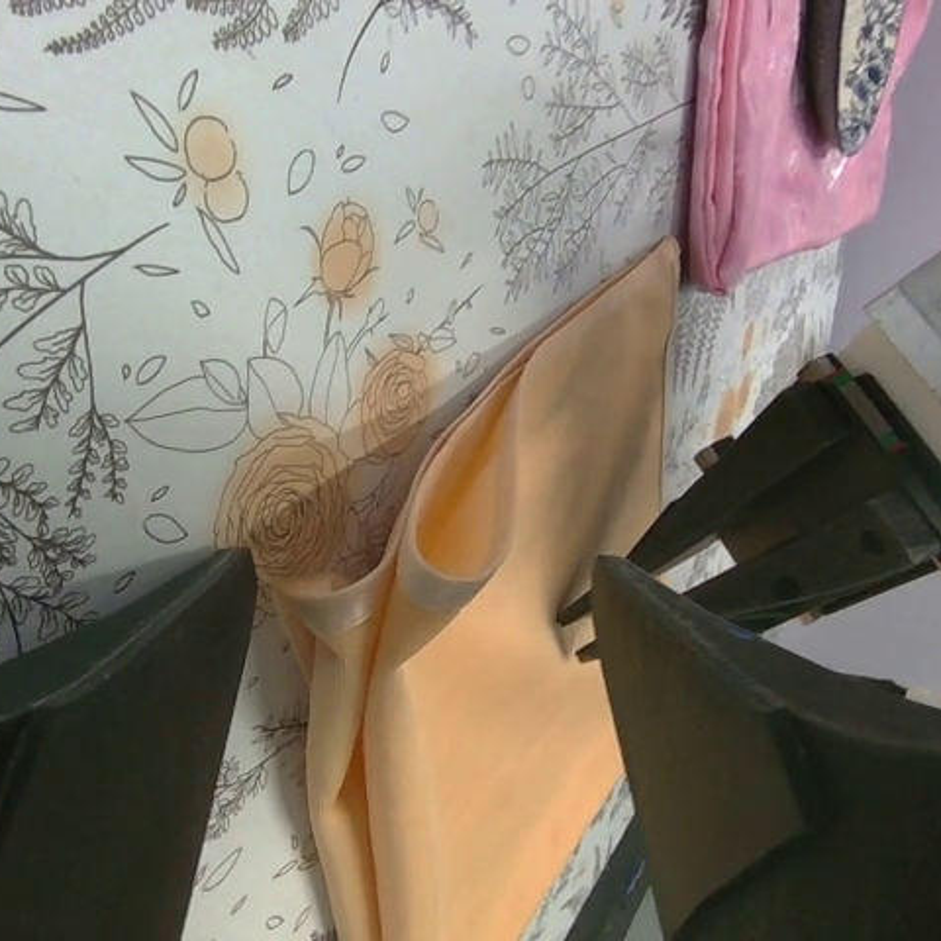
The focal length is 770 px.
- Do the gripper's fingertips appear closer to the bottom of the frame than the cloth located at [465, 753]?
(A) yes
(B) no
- (B) no
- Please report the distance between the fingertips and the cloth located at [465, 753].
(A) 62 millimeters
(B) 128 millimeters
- (B) 128 millimeters
